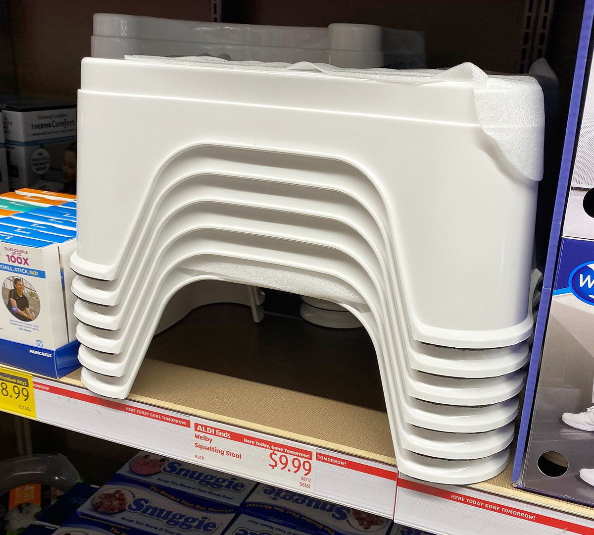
will need to grip the stack of white plastic stools at (x=321, y=225), how wide is it
Give it in millimeters.
Answer: 405
Need the red and white price label at (x=253, y=455)'s length. Give it in millimeters.
Answer: 119
In this picture, how far from the camera is the red and white price label at (x=253, y=455) (millimeters)?
Answer: 865
